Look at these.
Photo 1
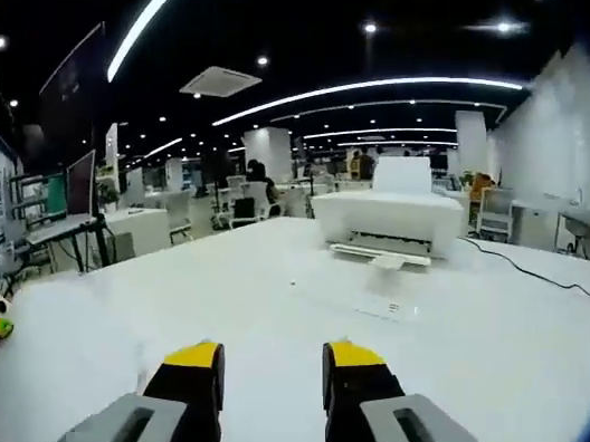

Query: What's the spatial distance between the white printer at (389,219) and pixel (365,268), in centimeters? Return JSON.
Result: {"result_cm": 16.0}
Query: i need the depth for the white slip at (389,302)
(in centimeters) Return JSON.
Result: {"result_cm": 36.0}
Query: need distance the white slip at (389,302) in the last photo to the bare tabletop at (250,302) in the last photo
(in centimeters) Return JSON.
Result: {"result_cm": 24.0}
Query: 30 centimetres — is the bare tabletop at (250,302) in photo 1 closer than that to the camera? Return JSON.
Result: {"result": false}
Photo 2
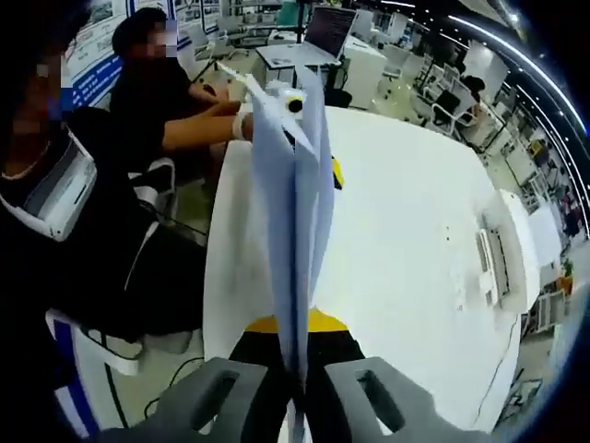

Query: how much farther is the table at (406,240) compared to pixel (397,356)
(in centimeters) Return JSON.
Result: {"result_cm": 11.0}
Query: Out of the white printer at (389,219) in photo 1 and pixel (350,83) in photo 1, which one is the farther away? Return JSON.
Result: {"result": "pixel (350,83) in photo 1"}
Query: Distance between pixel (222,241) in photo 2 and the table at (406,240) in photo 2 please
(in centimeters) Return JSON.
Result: {"result_cm": 39.9}
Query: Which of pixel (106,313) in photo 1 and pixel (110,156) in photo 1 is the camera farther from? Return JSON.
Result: {"result": "pixel (110,156) in photo 1"}
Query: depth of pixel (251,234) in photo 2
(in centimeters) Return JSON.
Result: {"result_cm": 37.2}
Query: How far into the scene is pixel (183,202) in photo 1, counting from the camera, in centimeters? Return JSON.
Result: {"result_cm": 272.2}
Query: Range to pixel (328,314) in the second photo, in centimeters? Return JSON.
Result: {"result_cm": 32.0}
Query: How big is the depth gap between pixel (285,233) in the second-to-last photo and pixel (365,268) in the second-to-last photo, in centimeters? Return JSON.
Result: {"result_cm": 35.3}
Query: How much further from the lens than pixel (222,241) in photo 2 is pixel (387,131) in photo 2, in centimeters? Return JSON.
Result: {"result_cm": 21.0}
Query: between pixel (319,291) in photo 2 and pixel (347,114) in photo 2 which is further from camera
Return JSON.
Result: {"result": "pixel (347,114) in photo 2"}
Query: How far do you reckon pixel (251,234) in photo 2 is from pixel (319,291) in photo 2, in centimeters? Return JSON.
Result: {"result_cm": 16.9}
